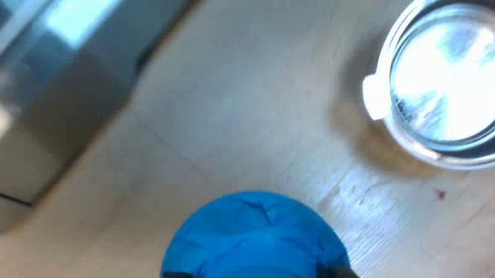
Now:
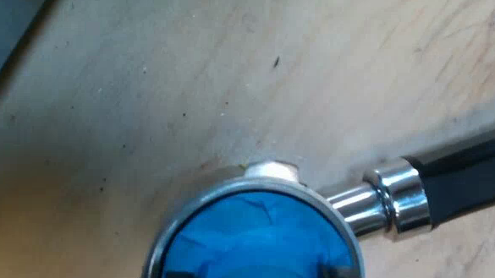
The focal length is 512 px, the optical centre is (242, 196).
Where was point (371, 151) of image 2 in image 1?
out of view
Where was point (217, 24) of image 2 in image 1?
out of view
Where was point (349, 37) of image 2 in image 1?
out of view
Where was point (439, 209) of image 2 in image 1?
out of view
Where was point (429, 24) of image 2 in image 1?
out of view
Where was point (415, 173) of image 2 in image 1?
out of view
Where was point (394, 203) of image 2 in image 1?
out of view
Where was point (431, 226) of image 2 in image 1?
out of view
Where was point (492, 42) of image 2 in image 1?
out of view
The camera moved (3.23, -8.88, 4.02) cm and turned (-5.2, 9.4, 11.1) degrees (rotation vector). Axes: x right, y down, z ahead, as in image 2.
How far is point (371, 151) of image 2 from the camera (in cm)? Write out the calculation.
In image 1: out of view, so can't triangulate
Estimated depth ≈ 18.2 cm
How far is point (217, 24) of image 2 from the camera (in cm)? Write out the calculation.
In image 1: out of view, so can't triangulate
Estimated depth ≈ 17.4 cm
